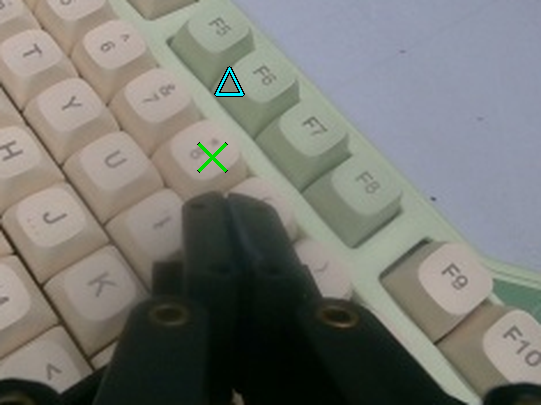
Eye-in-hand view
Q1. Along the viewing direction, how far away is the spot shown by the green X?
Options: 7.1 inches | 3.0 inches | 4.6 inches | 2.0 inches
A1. 4.6 inches

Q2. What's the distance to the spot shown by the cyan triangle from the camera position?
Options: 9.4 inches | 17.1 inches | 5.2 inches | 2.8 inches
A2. 5.2 inches

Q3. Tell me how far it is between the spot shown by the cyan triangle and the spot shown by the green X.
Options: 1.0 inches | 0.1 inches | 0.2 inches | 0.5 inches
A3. 1.0 inches

